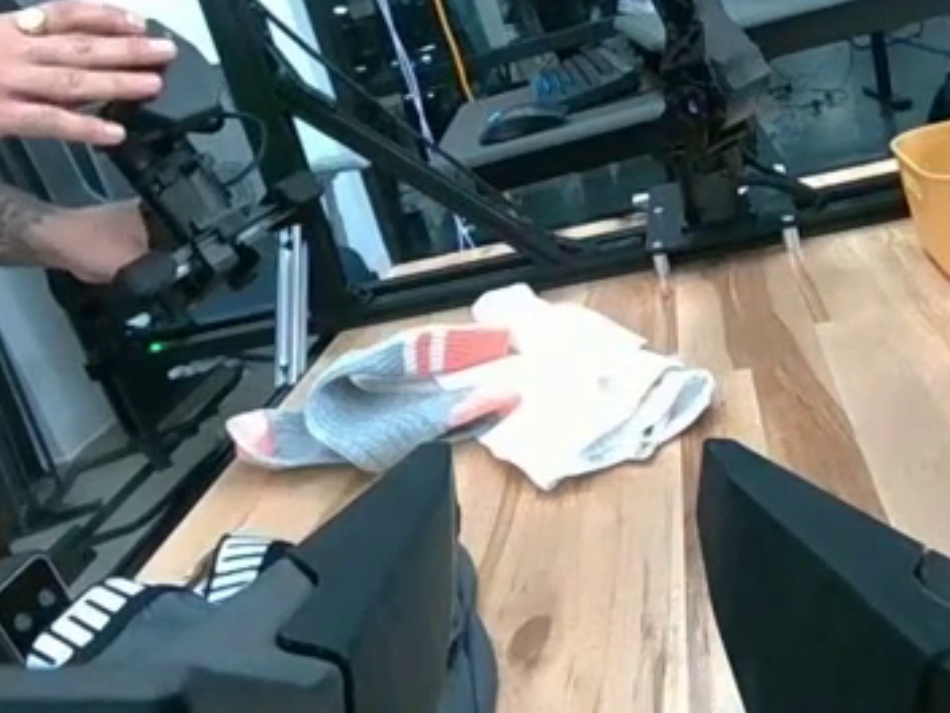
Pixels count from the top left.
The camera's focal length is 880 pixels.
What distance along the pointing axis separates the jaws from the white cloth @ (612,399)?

361 millimetres

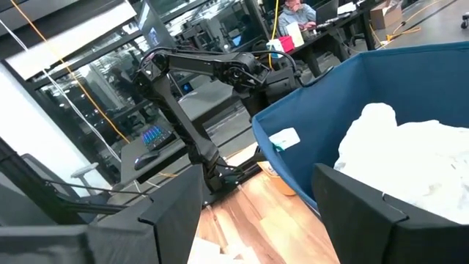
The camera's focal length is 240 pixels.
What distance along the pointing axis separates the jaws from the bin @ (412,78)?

301 millimetres

